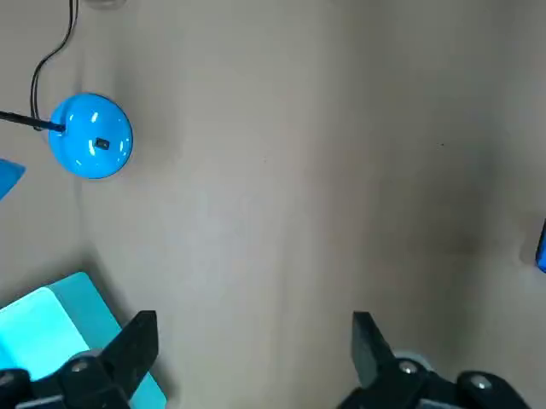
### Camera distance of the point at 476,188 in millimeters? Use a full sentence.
The estimated depth of the point at 476,188 from the camera is 562 millimeters.

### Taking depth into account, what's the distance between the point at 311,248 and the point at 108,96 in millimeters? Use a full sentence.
The point at 311,248 and the point at 108,96 sit about 434 millimeters from each other.

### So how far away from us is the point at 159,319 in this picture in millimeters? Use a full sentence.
Along the camera's viewing axis, the point at 159,319 is 616 millimeters out.

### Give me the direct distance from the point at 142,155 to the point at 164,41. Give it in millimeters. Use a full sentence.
The direct distance between the point at 142,155 and the point at 164,41 works out to 191 millimeters.

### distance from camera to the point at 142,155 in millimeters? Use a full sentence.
The range from the camera to the point at 142,155 is 569 millimeters.

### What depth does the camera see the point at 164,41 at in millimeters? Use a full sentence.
The camera depth at the point at 164,41 is 539 millimeters.

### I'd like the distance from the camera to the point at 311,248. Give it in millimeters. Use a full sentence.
Relative to the camera, the point at 311,248 sits at a depth of 586 millimeters.

